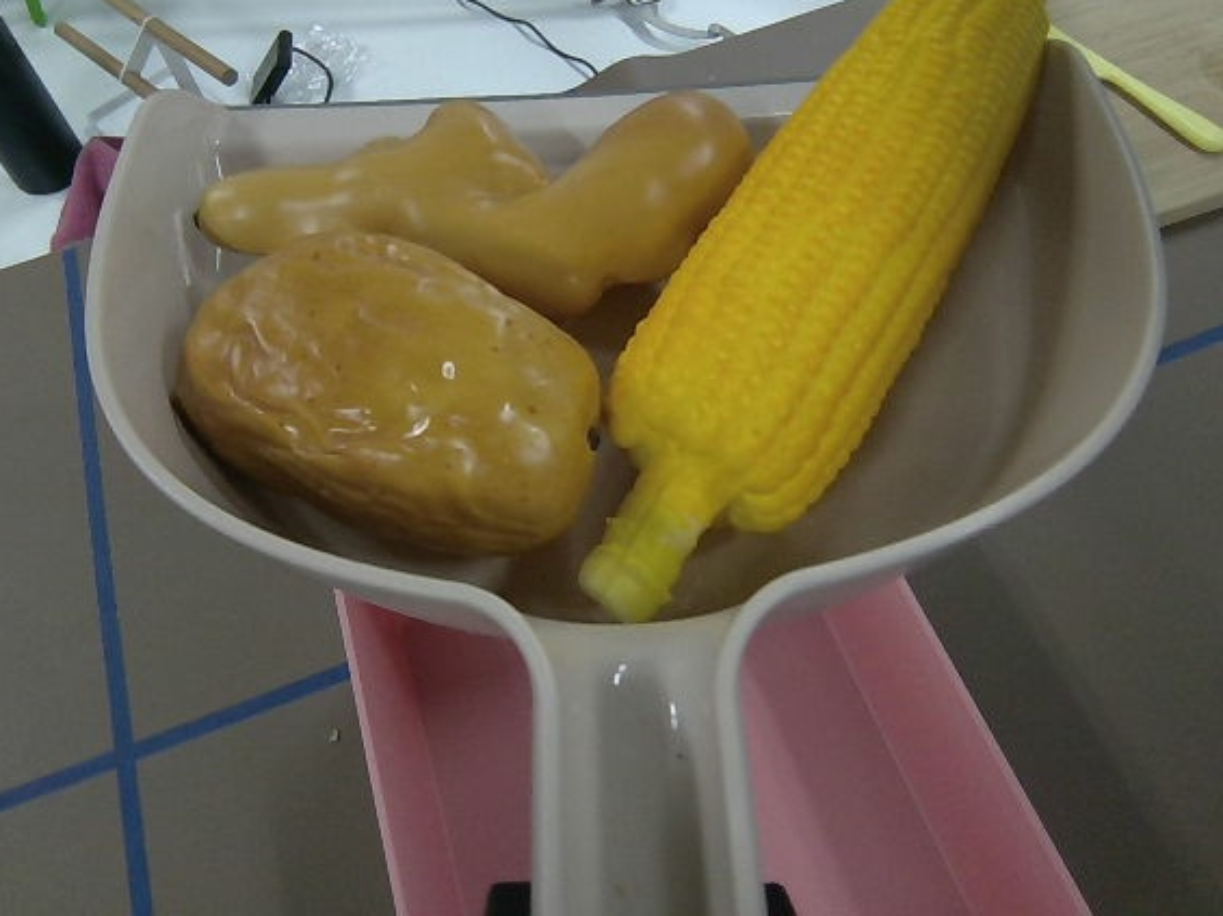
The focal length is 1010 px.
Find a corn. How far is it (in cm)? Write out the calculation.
Position in the image: (752, 380)
Edge pixels: (725, 204), (919, 333)
Size in the image = √((919 − 725)² + (333 − 204)²) = 233 px
True size ≈ 4.5 cm
Depth = focal length × true size / size in the image = 1010 × 4.5 / 233 = 19.5 cm
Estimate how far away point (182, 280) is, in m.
0.209
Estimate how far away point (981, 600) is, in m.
0.536
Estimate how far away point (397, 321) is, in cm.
18.5
